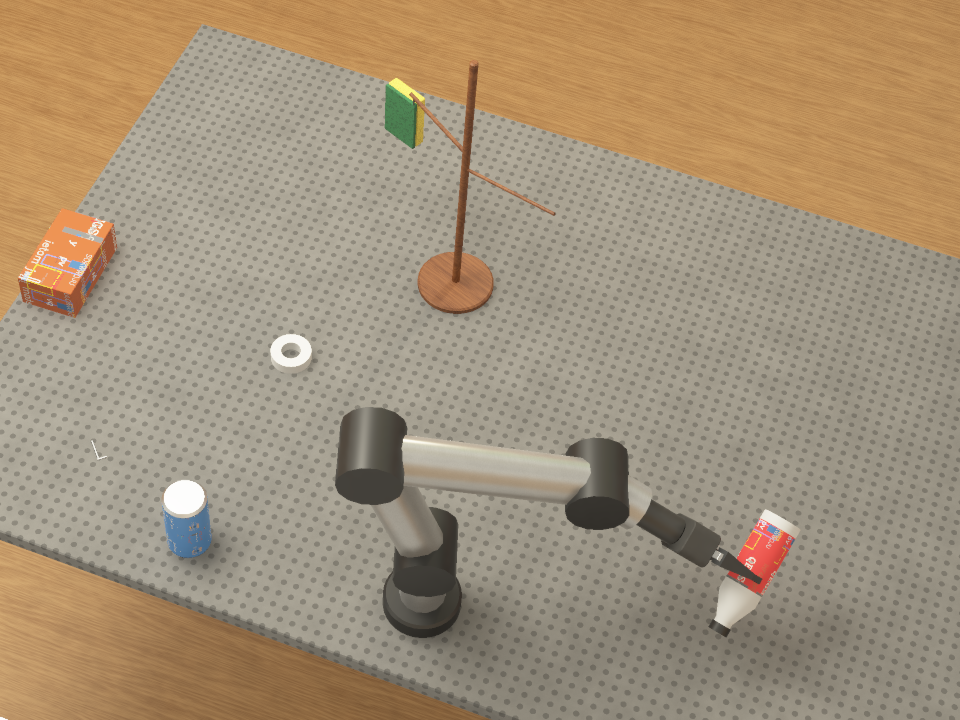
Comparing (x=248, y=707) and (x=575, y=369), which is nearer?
(x=575, y=369)

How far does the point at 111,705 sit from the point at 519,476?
1490 mm

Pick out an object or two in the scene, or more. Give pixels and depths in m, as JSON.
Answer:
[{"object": "box", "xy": [68, 263], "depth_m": 2.968}, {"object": "can", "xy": [186, 518], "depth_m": 2.635}]

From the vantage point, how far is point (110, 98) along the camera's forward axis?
457.7cm

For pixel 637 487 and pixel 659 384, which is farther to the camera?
pixel 659 384

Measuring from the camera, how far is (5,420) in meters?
2.854

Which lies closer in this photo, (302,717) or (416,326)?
(416,326)

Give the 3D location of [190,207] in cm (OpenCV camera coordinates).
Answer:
(-49.8, -26.2, 313.8)

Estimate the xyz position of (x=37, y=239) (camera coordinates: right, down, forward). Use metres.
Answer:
(-1.042, -0.284, 4.292)

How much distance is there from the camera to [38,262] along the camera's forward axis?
2965 mm

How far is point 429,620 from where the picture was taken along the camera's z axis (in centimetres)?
265.3

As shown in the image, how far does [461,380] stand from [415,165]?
47.4 centimetres

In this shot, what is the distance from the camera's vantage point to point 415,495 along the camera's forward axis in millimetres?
2452

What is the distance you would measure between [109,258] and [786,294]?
1145 mm

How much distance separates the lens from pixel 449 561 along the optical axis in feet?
8.357

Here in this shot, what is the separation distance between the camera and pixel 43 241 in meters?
2.991

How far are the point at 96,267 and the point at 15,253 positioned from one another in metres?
1.339

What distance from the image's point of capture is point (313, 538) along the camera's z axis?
9.065ft
